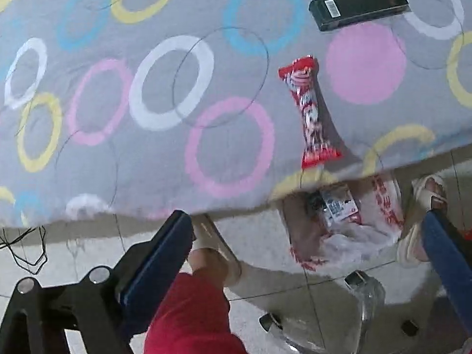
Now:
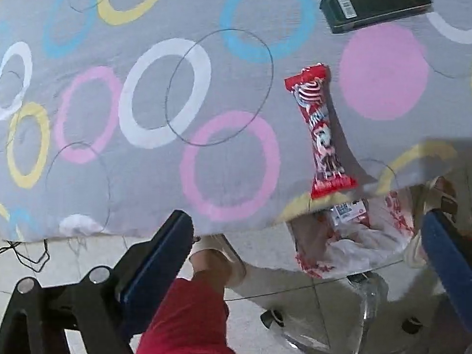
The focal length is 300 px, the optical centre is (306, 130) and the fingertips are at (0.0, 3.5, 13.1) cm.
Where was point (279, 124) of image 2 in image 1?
[273, 108]
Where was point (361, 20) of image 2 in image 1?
[344, 19]
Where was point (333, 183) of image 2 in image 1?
[321, 155]
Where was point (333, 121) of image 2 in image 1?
[321, 105]
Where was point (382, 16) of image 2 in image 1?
[363, 15]
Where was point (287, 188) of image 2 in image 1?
[281, 165]
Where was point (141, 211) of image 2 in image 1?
[146, 190]
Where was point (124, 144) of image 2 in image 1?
[133, 127]
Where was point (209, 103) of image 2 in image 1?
[212, 90]
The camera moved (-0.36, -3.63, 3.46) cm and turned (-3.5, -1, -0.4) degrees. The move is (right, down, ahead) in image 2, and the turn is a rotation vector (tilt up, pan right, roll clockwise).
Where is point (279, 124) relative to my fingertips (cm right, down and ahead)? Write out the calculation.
Same point in image 1: (273, 108)
Lens distortion: small
Without the rotation = (273, 108) rotated by (3.5, 1, 0.4) degrees = (278, 89)
Shift in y = 89 - 124 = -35 px
Pixels from centre = 89 - 130 = -41 px
Depth = (focal length * move down - pixels from centre * move ahead) / shift = (300 * (-3.63) - (-41) * 3.46) / (-35) = (-1089 - (-141.86)) / (-35) = -947.14 / (-35) = 27.1 cm
Right of the camera = (x - centre x) * depth / focal length = (279 - 306) * 27.1 / 300 = -2.4 cm
Down from the camera = (y - centre y) * depth / focal length = (124 - 130) * 27.1 / 300 = -0.5 cm
Offset = (right, down, depth) - fingertips = (-2.4, -0.5, 27.1) - (0.0, 3.5, 13.1) = (-2.4, -4.0, 14.0) cm
Would closing now pinch that exact spot? no
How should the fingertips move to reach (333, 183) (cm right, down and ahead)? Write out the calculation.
Same point in image 1: (321, 155)
Lens distortion: small
Without the rotation = (321, 155) rotated by (3.5, 1, 0.4) degrees = (326, 137)
Shift in y = 137 - 183 = -46 px
Pixels from centre = 137 - 130 = 7 px
Depth = (focal length * move down - pixels from centre * move ahead) / shift = (300 * (-3.63) - 7 * 3.46) / (-46) = (-1089 - 24.22) / (-46) = -1113.22 / (-46) = 24.2 cm
Right of the camera = (x - centre x) * depth / focal length = (333 - 306) * 24.2 / 300 = 2.2 cm
Down from the camera = (y - centre y) * depth / focal length = (183 - 130) * 24.2 / 300 = 4.3 cm
Offset = (right, down, depth) - fingertips = (2.2, 4.3, 24.2) - (0.0, 3.5, 13.1) = (2.2, 0.8, 11.1) cm
Would closing now pinch that exact spot? no
